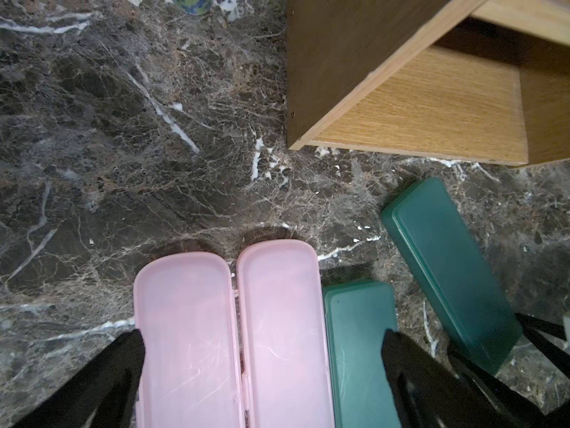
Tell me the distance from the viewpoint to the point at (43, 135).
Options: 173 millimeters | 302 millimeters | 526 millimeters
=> 173 millimeters
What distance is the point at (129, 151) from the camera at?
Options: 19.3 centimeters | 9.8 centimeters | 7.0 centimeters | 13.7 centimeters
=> 19.3 centimeters
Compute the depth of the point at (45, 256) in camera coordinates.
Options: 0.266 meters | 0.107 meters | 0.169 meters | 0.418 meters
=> 0.169 meters
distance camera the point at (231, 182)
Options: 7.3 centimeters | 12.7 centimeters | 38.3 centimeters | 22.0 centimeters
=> 22.0 centimeters
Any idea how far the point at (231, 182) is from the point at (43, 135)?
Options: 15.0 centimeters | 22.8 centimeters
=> 15.0 centimeters
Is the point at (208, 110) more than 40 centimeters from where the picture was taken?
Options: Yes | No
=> No
